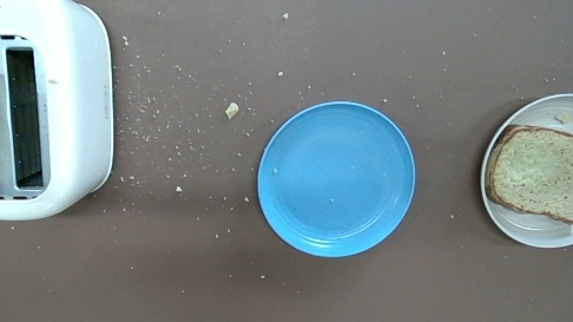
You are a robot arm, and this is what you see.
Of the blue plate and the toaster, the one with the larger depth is the blue plate.
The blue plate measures 197 mm across.
